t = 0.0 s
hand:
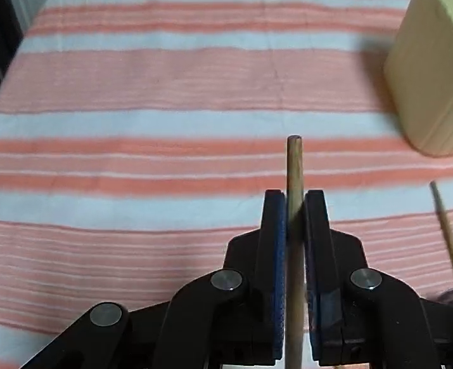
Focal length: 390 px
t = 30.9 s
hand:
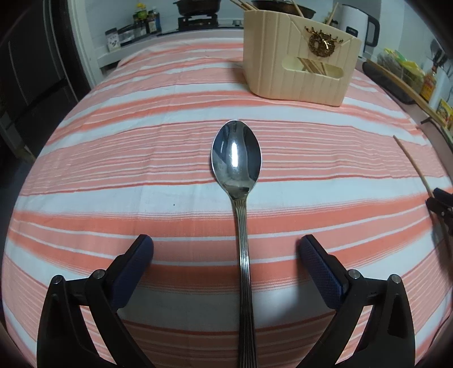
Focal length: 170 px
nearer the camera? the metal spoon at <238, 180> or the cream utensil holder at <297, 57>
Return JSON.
{"result": "metal spoon"}
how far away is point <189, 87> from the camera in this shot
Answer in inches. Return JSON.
{"result_in": 9.1}
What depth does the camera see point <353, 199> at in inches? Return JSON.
{"result_in": 4.8}
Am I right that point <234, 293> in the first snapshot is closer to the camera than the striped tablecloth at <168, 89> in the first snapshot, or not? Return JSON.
{"result": true}
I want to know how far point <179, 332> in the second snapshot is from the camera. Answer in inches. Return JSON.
{"result_in": 3.0}
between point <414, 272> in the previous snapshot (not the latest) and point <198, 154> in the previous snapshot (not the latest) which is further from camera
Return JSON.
{"result": "point <198, 154> in the previous snapshot (not the latest)"}
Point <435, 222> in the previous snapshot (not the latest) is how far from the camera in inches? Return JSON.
{"result_in": 11.6}
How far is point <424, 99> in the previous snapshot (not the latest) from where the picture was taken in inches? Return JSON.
{"result_in": 11.3}
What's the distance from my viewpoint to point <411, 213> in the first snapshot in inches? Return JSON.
{"result_in": 11.8}
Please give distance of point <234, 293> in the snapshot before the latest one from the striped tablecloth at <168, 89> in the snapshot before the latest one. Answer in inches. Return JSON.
{"result_in": 11.8}
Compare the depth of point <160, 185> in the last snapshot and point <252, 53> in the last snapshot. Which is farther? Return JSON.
{"result": "point <252, 53> in the last snapshot"}
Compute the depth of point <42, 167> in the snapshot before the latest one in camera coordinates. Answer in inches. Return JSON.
{"result_in": 12.4}
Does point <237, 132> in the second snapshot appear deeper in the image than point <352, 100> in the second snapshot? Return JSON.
{"result": false}
